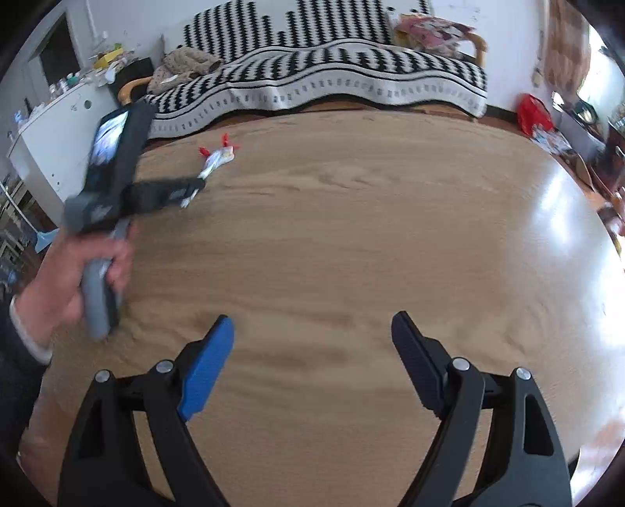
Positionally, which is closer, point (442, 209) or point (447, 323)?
point (447, 323)

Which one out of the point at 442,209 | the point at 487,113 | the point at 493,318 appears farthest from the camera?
the point at 487,113

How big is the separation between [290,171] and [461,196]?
0.654 feet

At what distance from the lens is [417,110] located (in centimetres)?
73.6

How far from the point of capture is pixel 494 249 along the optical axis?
0.585 feet

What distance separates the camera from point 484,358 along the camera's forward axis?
5.10 inches

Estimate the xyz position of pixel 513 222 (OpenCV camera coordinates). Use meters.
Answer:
(0.219, -0.036, 0.192)

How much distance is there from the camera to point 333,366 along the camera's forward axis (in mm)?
147

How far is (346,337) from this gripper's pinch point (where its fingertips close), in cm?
4.0

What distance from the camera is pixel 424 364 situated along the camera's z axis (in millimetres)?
74

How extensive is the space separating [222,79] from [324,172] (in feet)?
2.651

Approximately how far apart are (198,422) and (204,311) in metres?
0.092

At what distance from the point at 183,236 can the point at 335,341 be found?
0.193 meters

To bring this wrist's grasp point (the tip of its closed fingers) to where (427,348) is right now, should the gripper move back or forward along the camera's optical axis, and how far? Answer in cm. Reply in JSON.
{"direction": "back", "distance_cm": 5.0}

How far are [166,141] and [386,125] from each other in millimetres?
972

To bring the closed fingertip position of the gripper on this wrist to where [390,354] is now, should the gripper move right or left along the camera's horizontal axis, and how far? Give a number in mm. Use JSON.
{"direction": "right", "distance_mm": 51}

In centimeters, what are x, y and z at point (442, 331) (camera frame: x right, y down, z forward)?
(9.3, 5.4, 14.8)

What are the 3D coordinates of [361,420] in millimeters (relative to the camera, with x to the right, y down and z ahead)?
(30, 104, 123)

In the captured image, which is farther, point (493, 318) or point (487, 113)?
point (487, 113)

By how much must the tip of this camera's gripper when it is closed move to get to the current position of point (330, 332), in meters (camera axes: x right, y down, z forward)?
(0.011, 0.017, 0.031)

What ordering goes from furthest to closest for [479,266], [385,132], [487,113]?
1. [487,113]
2. [385,132]
3. [479,266]

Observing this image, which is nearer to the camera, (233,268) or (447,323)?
(447,323)

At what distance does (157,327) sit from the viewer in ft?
0.576

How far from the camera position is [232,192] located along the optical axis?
0.265 m

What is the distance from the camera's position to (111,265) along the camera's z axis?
0.517 ft

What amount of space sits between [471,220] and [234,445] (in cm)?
28.1

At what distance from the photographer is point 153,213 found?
0.885ft
